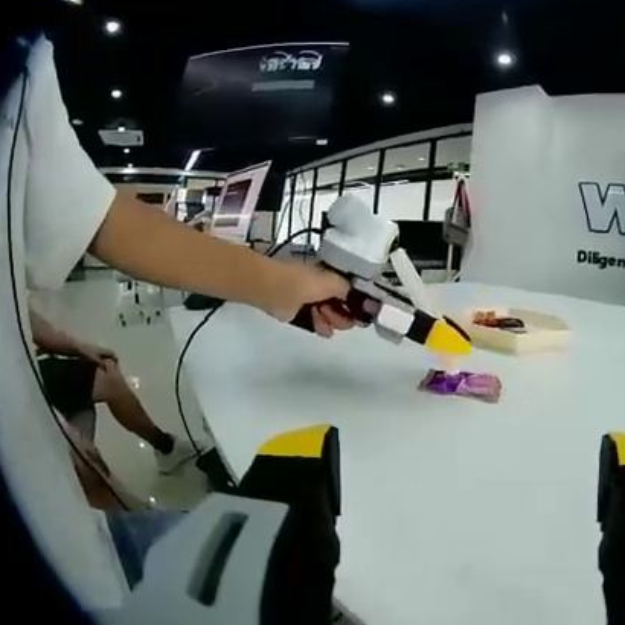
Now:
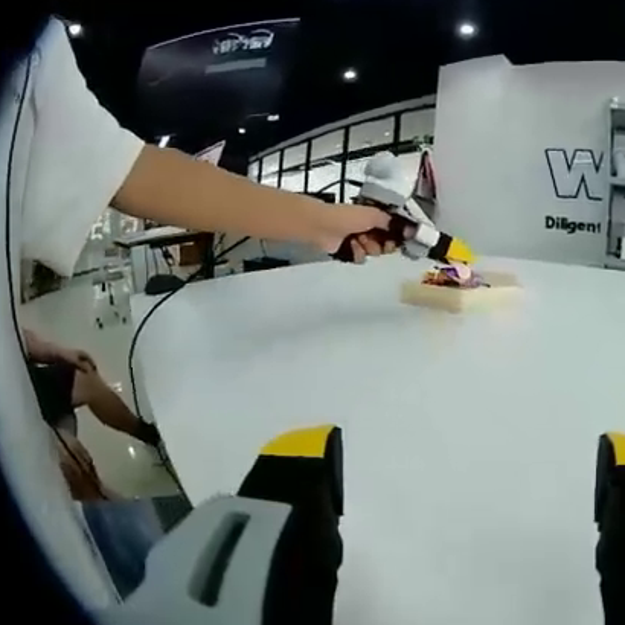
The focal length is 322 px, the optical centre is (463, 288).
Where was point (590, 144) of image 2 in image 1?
[623, 178]
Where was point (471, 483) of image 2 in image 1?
[549, 518]
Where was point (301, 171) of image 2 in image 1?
[334, 190]
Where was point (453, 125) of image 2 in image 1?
[489, 154]
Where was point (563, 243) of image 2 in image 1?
[594, 278]
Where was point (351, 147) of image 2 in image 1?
[385, 169]
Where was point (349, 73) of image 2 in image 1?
[388, 97]
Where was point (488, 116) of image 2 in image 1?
[524, 147]
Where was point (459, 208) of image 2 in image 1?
[493, 239]
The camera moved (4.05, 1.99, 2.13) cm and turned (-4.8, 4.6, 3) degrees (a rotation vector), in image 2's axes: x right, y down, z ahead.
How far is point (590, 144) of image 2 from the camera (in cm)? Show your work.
Match in image 1: (623, 178)
Lens distortion: too large to triangulate
Estimated depth ≈ 238.2 cm
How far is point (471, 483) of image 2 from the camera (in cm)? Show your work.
Match in image 1: (549, 518)
Lens distortion: too large to triangulate
Estimated depth ≈ 14.3 cm
